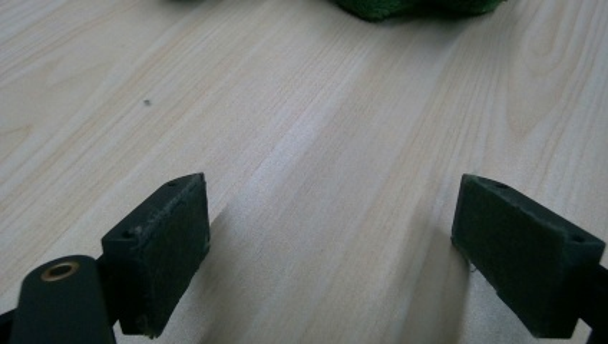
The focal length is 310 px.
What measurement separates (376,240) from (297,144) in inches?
1.81

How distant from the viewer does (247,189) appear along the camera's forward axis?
0.11 meters

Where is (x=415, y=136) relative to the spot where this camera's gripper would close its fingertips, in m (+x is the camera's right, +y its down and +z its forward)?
(0.034, -0.021, 0.009)

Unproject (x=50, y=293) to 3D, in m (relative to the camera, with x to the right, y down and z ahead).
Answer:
(-0.042, 0.020, 0.052)

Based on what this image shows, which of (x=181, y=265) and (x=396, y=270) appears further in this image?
(x=396, y=270)

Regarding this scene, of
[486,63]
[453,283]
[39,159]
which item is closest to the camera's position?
[453,283]

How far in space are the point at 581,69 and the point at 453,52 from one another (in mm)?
56

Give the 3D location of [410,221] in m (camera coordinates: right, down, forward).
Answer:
(0.036, 0.017, 0.106)

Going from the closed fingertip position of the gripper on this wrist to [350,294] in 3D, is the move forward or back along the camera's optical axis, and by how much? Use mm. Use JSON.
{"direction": "back", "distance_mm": 18}

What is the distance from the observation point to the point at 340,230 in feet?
0.34

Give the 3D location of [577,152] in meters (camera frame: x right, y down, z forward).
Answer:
(0.105, -0.008, 0.119)

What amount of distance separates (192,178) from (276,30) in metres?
0.10

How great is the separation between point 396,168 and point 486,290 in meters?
0.05

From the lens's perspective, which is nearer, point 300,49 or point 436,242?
point 436,242

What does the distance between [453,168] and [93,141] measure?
0.14m

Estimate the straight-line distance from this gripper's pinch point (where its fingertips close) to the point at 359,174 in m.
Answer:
0.01

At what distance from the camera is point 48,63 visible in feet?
0.46

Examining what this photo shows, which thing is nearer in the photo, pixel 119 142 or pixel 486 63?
pixel 119 142

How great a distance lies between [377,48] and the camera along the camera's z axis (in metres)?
0.14

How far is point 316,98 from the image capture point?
0.430 ft

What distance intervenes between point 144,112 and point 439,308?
0.427 feet

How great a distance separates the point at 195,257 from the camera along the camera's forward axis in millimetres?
81

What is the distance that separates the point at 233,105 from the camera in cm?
12.9

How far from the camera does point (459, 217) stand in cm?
8.7

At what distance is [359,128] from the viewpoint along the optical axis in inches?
4.89

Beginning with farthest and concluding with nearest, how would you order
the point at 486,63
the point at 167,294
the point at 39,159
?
the point at 486,63 → the point at 39,159 → the point at 167,294

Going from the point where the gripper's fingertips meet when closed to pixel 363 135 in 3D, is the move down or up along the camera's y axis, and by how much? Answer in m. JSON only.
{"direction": "up", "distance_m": 0.022}
